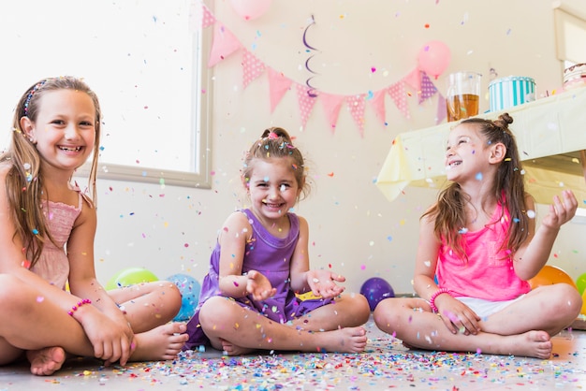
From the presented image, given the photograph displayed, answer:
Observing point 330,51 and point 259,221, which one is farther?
point 330,51

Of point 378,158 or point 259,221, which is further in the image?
point 378,158

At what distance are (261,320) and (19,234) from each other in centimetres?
55

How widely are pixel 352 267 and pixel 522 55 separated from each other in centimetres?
212

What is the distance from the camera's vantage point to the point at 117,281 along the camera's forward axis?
82.7 inches

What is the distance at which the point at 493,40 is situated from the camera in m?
3.94

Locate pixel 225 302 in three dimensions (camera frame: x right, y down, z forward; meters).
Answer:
(-0.15, 0.24, 1.33)

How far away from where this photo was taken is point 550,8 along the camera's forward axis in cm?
436

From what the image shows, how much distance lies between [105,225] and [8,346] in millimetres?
1282

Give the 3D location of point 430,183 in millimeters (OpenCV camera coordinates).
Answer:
(543, -46, 2346)

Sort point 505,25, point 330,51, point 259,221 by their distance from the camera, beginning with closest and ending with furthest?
1. point 259,221
2. point 330,51
3. point 505,25

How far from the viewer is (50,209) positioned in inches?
50.5

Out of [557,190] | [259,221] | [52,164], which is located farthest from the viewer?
[557,190]

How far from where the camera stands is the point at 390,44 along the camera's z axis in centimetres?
338

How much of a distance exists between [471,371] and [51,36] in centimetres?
204

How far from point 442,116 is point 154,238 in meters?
1.95

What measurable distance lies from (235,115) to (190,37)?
15.7 inches

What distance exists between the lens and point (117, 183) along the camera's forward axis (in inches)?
94.5

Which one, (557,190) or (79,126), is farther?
(557,190)

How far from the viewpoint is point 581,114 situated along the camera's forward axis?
1.72 m

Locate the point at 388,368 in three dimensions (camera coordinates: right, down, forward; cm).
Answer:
(19, 34, 115)

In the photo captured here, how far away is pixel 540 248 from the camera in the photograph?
1.36 m

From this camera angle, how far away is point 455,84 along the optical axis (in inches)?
91.5
